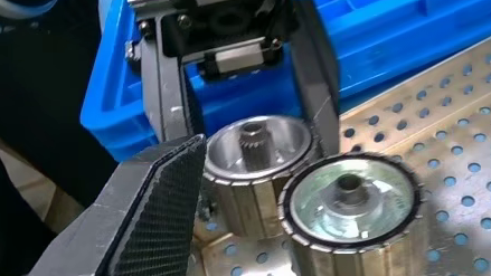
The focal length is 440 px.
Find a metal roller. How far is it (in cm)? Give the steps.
Pixel: (351, 217)
Endpoints: (292, 250), (421, 213)
Apparent span = sqrt((421 - 292)**2 + (250 - 213)**2) = 134 px
Actual span ~ 3.7 cm
Distance from the camera = focal length * actual span / apparent span = 440 * 3.7 / 134 = 12.1 cm
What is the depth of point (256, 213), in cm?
13.9
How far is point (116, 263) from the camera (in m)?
0.058
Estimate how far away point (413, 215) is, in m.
0.119
